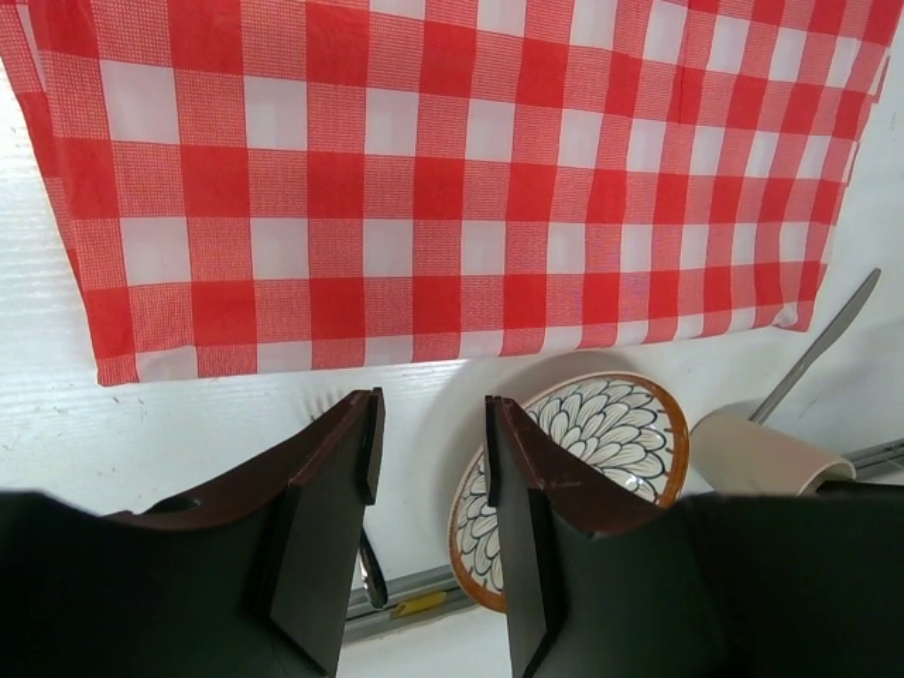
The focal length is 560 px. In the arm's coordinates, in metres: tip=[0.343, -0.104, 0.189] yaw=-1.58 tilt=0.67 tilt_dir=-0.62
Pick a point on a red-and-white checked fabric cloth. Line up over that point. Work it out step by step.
Red-and-white checked fabric cloth: pixel (293, 184)
Spot straight below the gripper: (312, 276)
Offset right in the picture ~ -0.005 m
Offset up in the picture ~ 0.047 m
Picture right, in the arm's axes = (cos(yaw), sin(yaw)) = (cos(-1.58), sin(-1.58)) = (-0.009, -1.000)
Picture up, in the arm's axes = (-sin(yaw), cos(yaw)) = (1.000, -0.009)
Move = offset right * picture right + offset up * picture up = -0.005 * (-0.009, -1.000) + 0.047 * (1.000, -0.009) = (0.047, 0.005) m
New position = tip + move = (0.343, -0.104) + (0.047, 0.005) = (0.390, -0.099) m
Length of the move = sqrt(0.047**2 + 0.005**2) = 0.047 m
Lined up before the move (within 0.02 m)? 0.047 >= 0.02, so no
